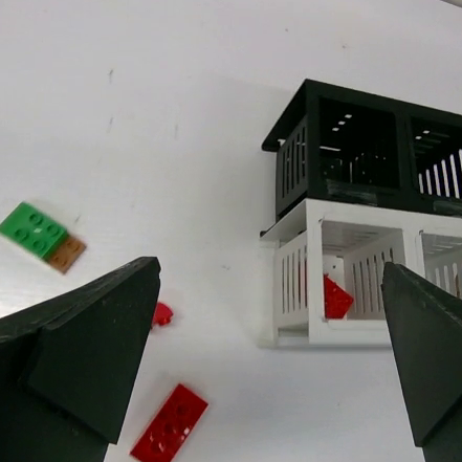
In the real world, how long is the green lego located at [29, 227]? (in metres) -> It's about 0.046 m long.
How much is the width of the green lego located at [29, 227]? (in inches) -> Something like 1.2 in.
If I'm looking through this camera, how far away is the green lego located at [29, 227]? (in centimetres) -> About 33.1 cm.
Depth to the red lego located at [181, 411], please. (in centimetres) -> Around 33.9 cm.
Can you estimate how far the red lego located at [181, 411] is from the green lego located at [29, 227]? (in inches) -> Close to 7.7 in.
